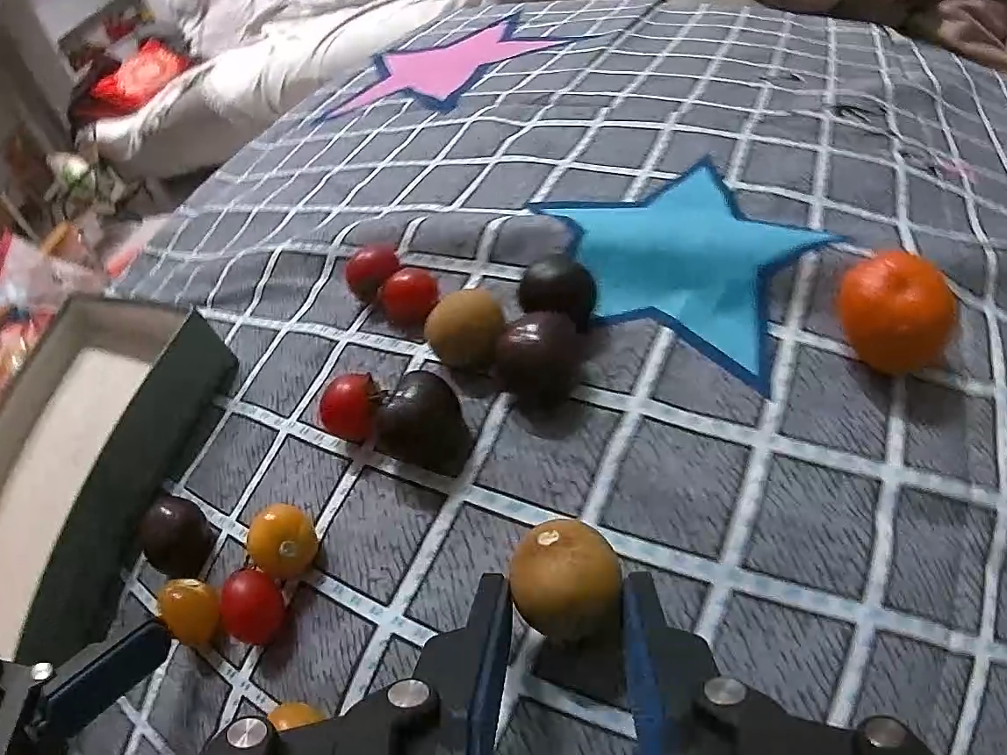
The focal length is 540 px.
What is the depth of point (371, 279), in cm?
19.5
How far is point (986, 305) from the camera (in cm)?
15.3
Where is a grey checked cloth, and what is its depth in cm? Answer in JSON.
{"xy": [993, 551], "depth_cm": 11.5}
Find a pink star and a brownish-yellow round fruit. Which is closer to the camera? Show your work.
Pink star: at (436, 75), depth ~ 33.9 cm
Brownish-yellow round fruit: at (564, 571), depth ~ 11.2 cm
Compare the depths: 11.2 < 33.9
Closer: brownish-yellow round fruit
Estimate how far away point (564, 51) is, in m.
0.32
